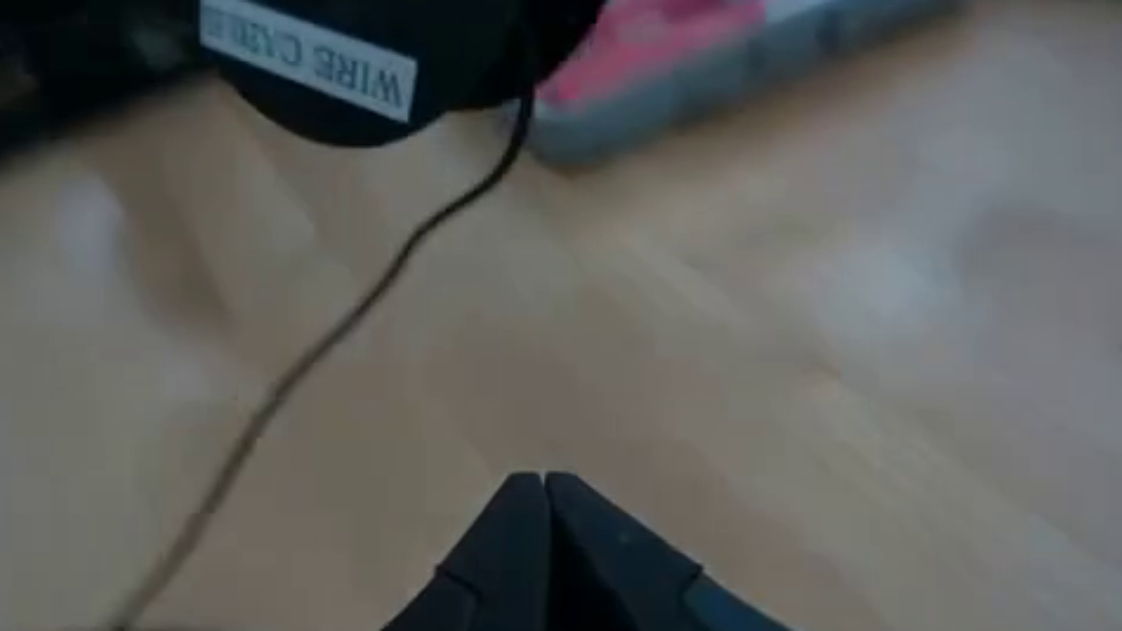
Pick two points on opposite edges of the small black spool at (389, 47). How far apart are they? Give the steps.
Physical size ≈ 5.7 cm
Edges: (203, 47), (573, 47)
Size in the image = 573 − 203 = 370 px
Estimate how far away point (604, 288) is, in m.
0.237
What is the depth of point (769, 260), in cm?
22.8
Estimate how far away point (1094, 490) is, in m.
0.156
